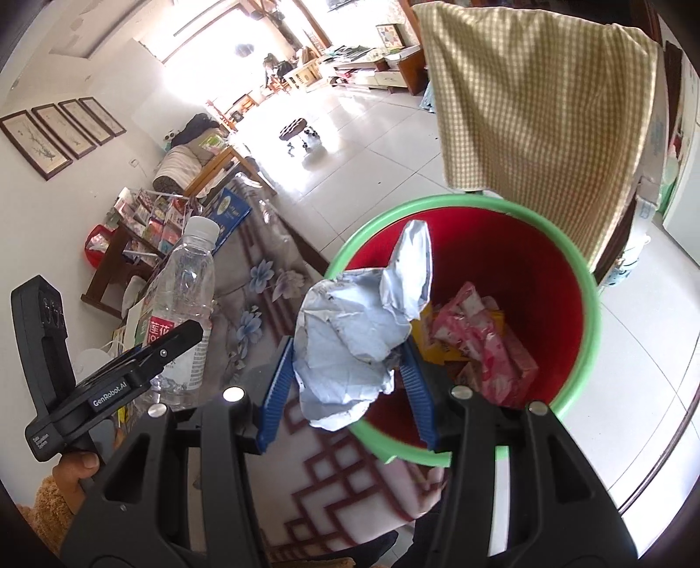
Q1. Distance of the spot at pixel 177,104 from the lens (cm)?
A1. About 251.8 centimeters.

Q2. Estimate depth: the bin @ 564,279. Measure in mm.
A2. About 176 millimeters.

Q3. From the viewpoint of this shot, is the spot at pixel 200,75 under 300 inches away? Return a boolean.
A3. True

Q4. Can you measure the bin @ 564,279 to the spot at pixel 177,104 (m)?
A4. About 4.080 meters.

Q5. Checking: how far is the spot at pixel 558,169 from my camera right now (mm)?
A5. About 288 millimeters.

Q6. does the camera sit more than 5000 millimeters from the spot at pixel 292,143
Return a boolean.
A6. False

